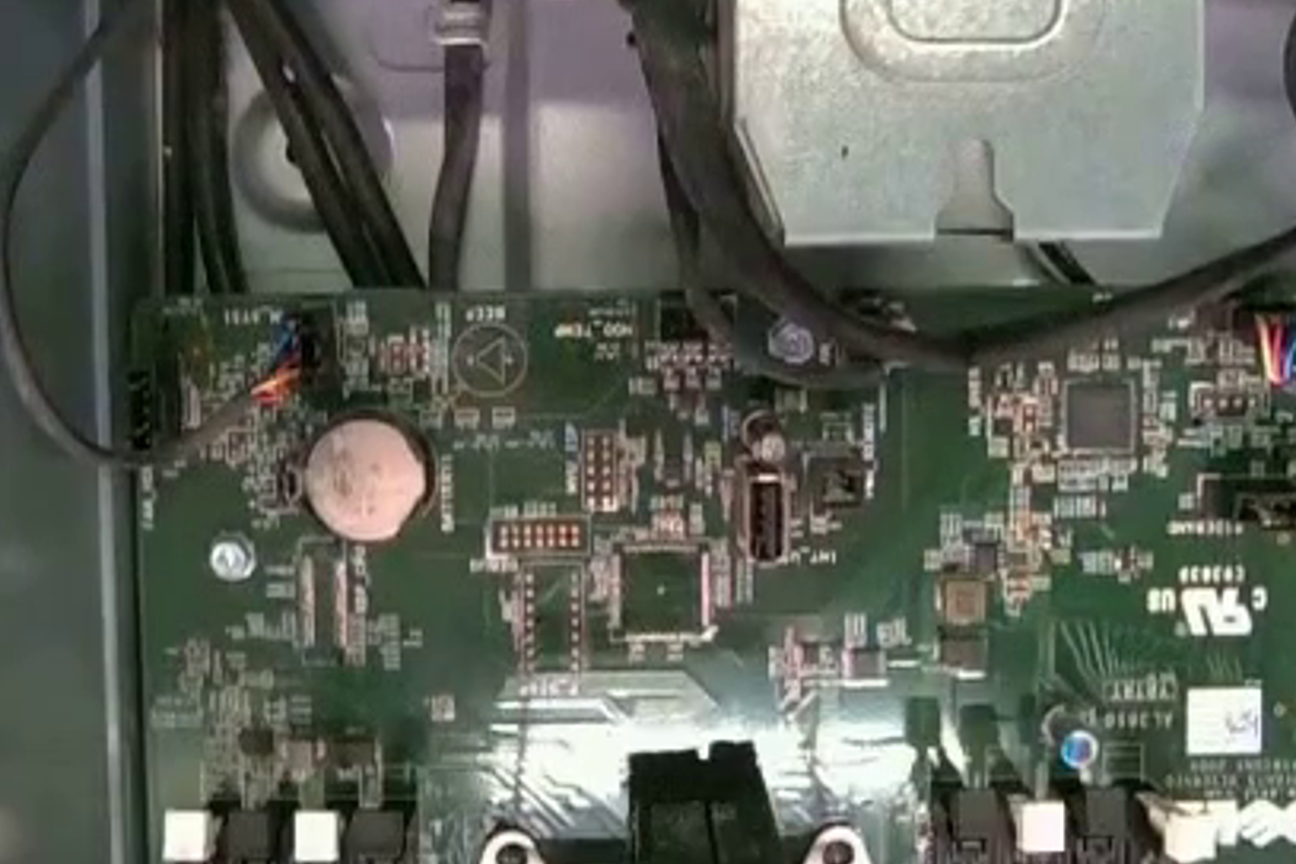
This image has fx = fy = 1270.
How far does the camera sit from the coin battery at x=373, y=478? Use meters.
0.206 m
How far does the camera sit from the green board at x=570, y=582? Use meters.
0.213 m
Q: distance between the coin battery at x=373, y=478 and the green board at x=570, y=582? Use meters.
0.038 m
